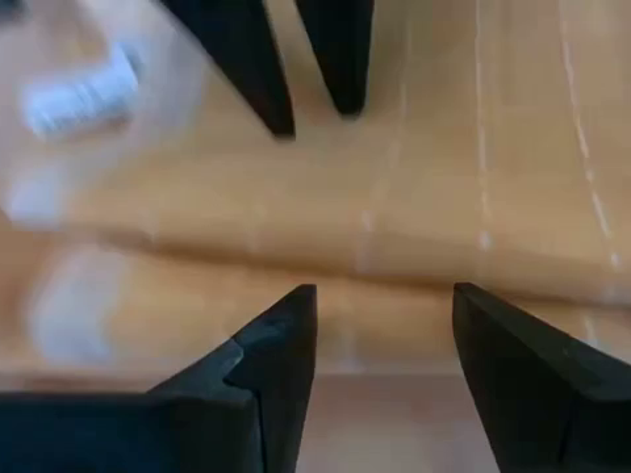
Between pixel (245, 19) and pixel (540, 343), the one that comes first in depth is pixel (540, 343).
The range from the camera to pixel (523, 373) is 6.9 cm.
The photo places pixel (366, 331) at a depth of 11.8 cm.
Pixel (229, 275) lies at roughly 13.7 cm from the camera.
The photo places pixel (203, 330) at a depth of 12.6 cm.
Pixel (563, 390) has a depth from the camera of 5.9 cm.
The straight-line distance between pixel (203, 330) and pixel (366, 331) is 4.7 cm.
